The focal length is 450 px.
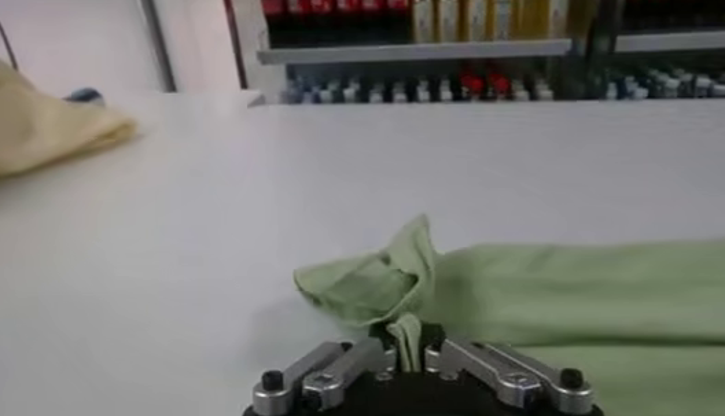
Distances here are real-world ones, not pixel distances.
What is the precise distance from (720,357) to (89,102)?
691mm

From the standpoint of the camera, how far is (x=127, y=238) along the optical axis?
34.4 cm

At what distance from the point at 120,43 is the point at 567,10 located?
185.5 cm

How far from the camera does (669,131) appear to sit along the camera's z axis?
0.444m

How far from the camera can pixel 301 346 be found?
0.238 meters

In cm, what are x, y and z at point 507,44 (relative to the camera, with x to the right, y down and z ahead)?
(39.8, -44.7, 123.7)

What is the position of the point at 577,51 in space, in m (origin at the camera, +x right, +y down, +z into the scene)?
(0.581, -0.422, 1.209)

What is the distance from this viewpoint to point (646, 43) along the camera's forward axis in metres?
1.180

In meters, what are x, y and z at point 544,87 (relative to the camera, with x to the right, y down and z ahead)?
(0.554, -0.367, 1.365)

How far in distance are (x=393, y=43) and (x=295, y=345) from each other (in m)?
1.185

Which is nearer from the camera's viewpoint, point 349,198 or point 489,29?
point 349,198

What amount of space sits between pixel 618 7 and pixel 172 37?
5.876ft

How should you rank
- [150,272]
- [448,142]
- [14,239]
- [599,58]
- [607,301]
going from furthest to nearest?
[599,58], [448,142], [14,239], [150,272], [607,301]

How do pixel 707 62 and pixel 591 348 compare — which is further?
pixel 707 62

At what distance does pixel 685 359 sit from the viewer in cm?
21.0

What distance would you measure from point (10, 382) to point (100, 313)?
0.053m

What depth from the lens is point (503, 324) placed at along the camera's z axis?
250 mm

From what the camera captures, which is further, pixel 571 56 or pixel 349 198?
pixel 571 56

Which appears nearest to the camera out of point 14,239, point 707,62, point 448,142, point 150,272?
point 150,272

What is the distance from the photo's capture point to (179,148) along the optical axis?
1.623 feet

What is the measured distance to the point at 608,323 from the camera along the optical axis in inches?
9.22

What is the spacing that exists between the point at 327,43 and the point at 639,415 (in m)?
1.285

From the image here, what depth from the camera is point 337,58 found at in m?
1.316
